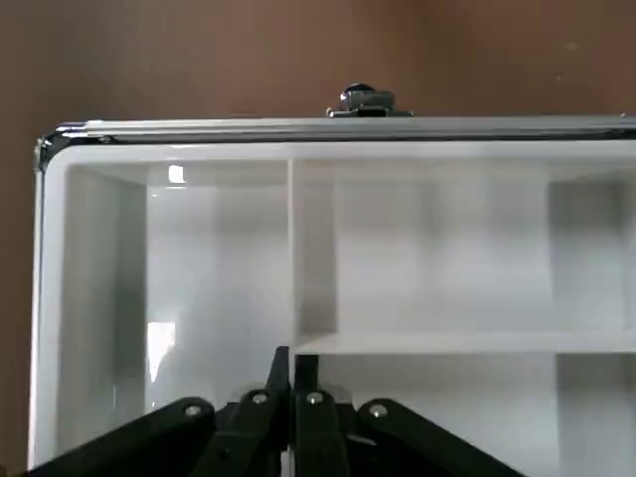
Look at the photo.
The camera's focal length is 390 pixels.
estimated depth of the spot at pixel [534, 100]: 270 millimetres
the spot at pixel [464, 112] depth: 267 millimetres
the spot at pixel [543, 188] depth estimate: 176 millimetres
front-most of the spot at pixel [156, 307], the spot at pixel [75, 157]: the spot at pixel [75, 157]
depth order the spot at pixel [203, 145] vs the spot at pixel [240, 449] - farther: the spot at pixel [203, 145]
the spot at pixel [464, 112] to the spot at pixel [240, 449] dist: 259 millimetres
